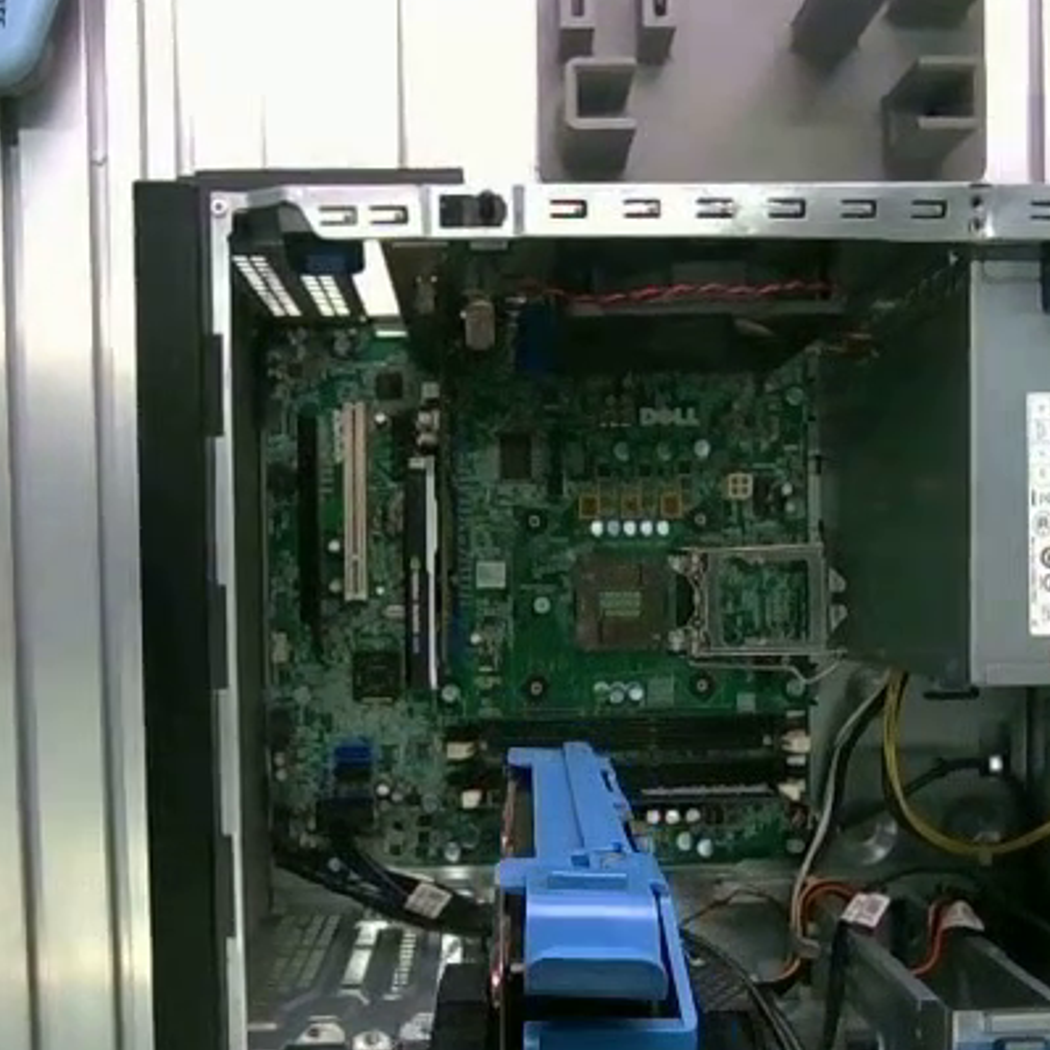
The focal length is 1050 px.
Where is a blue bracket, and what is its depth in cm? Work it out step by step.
Pixel: (606, 982)
Opposite edges: (523, 994), (689, 984)
Apparent size = sqrt((689 - 523)^2 + (994 - 984)^2) = 166 px
Physical size ≈ 2.2 cm
Depth = focal length * physical size / apparent size = 1050 * 2.2 / 166 = 13.9 cm
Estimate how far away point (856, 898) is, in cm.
41.9
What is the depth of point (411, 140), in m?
0.483
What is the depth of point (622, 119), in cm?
44.1
